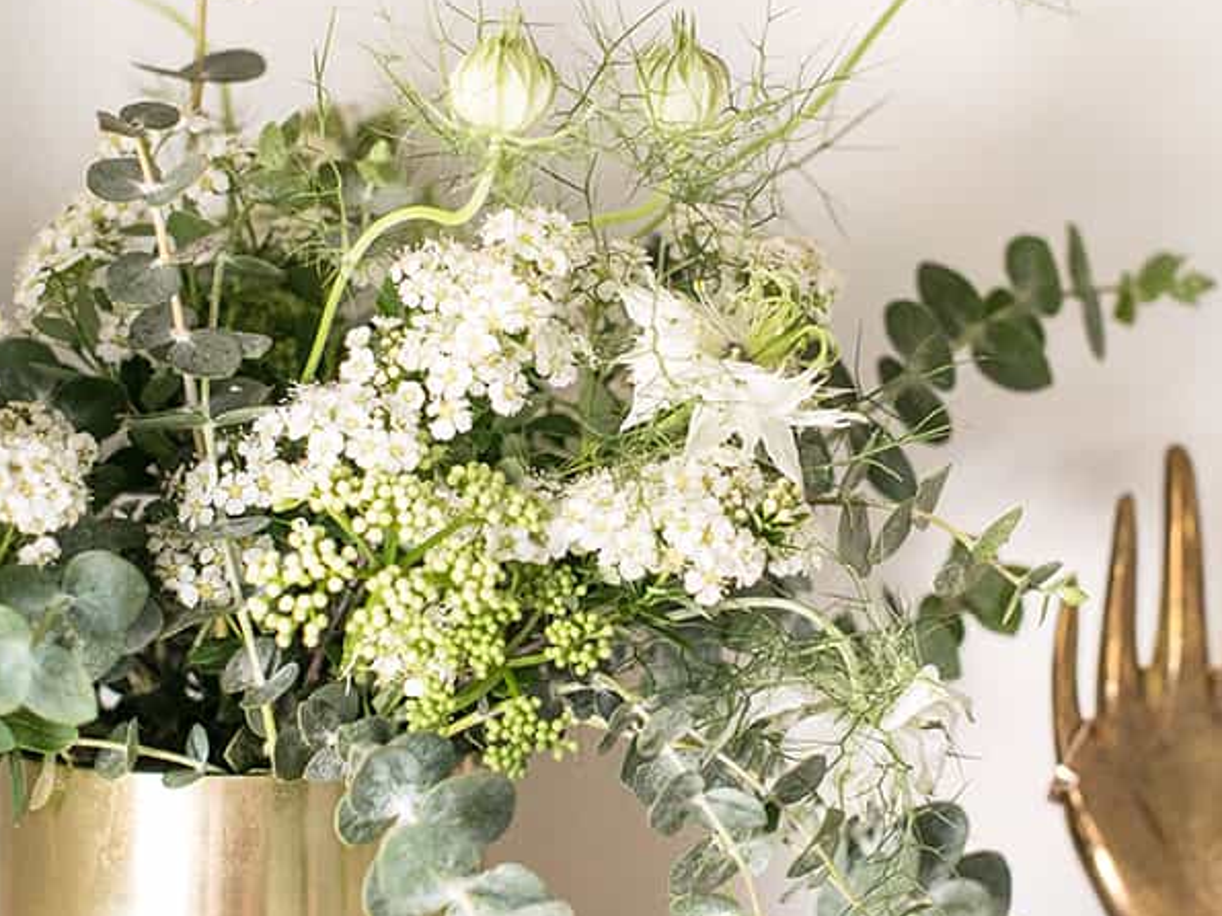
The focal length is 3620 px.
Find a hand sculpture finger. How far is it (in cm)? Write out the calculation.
Position in the image: (1181, 578)
Edge pixels: (1179, 678), (1181, 452)
Size in the image = sqrt((1181 - 1179)**2 + (678 - 452)**2) = 226 px
True size ~ 6.7 cm
Distance from the camera = focal length * true size / size in the image = 3620 * 6.7 / 226 = 107.3 cm
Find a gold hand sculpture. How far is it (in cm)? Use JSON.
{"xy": [1190, 843], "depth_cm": 105.4}
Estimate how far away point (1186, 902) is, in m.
1.052
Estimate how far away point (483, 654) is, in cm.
90.7
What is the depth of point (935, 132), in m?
1.105
